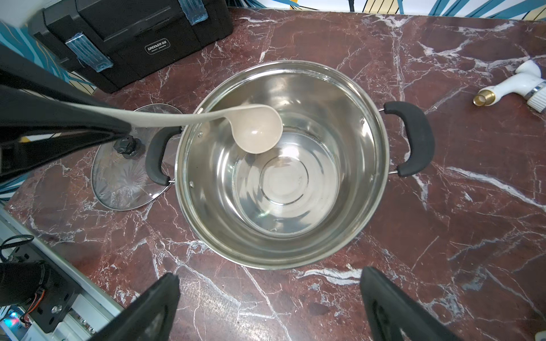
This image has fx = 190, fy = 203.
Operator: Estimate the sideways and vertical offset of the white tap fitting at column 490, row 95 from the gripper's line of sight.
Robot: Right 34.5 cm, up 4.8 cm
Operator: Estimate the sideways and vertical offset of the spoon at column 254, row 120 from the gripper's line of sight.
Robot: Left 2.4 cm, up 1.4 cm
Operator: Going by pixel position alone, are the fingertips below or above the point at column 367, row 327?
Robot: Above
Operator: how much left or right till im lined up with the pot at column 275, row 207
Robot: Right 1.1 cm
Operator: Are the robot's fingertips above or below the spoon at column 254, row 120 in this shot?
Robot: Below
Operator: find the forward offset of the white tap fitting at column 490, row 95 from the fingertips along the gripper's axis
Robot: About 25.5 cm
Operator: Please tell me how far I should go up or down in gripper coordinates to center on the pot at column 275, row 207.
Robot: Down 11.5 cm
